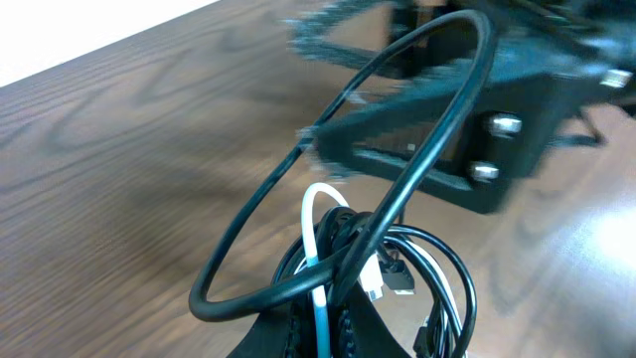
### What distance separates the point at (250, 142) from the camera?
15.2in

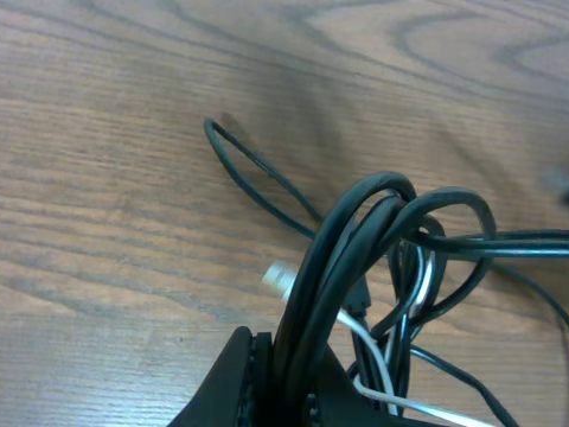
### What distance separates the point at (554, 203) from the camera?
12.8in

